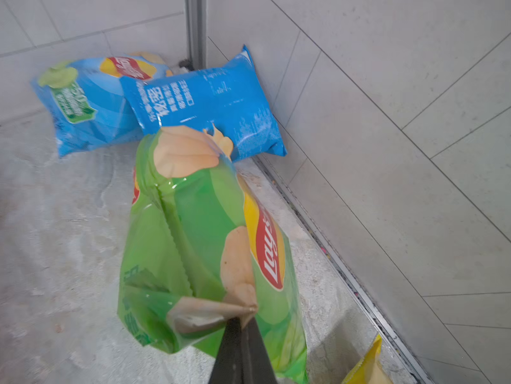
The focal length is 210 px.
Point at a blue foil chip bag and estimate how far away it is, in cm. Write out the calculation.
Location: (214, 100)
Opposite edges: (143, 131), (266, 100)
Span in pixels = √((266 − 143)² + (131 − 100)²) = 127 px
Real span ≈ 17.9 cm
Depth = focal length × real span ÷ span in pixels = 210 × 17.9 ÷ 127 = 29.6 cm
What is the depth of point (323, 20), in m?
0.228
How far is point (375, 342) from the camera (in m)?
0.257
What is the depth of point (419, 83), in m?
0.186
